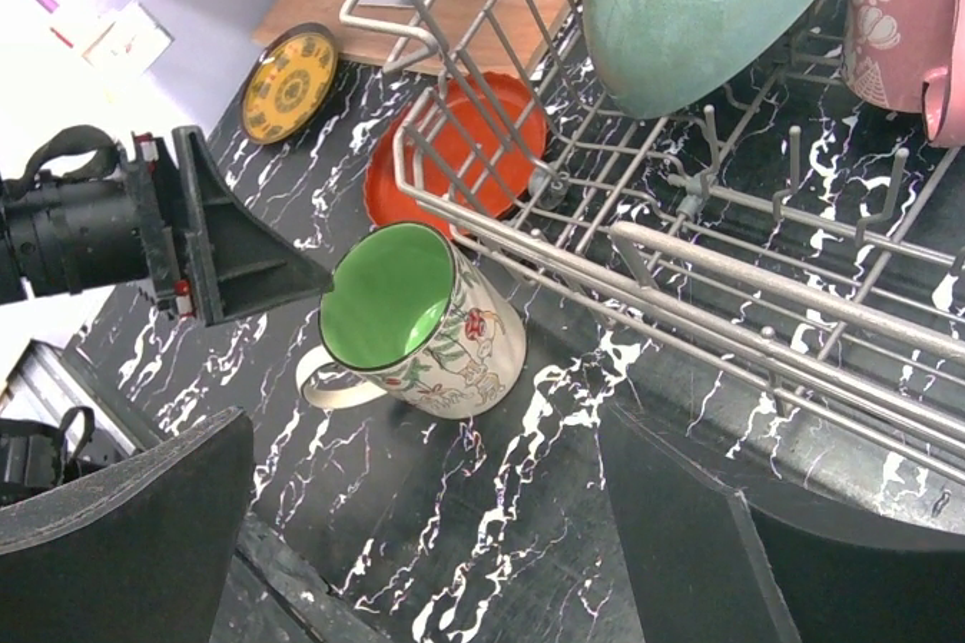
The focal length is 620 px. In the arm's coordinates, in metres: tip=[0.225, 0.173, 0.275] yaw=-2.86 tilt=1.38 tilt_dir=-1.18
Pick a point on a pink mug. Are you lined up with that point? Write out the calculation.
Pink mug: pixel (942, 45)
Where the gripper would land if lowered straight down: (654, 554)
Error right in the picture ≈ 0.189 m
Error up in the picture ≈ 0.201 m
Picture right, in the arm's axes = (cos(yaw), sin(yaw)) = (cos(-2.86), sin(-2.86)) = (-0.961, -0.278)
Picture up, in the arm's axes = (-sin(yaw), cos(yaw)) = (0.278, -0.961)
Move = error right · picture right + error up · picture up = 0.189 · (-0.961, -0.278) + 0.201 · (0.278, -0.961) = (-0.126, -0.246) m
New position = tip + move = (0.225, 0.173) + (-0.126, -0.246) = (0.099, -0.073) m
Length of the move = √((-0.126)² + (-0.246)²) = 0.276 m
Lined up (within 0.02 m)? 0.276 ≥ 0.02, so no
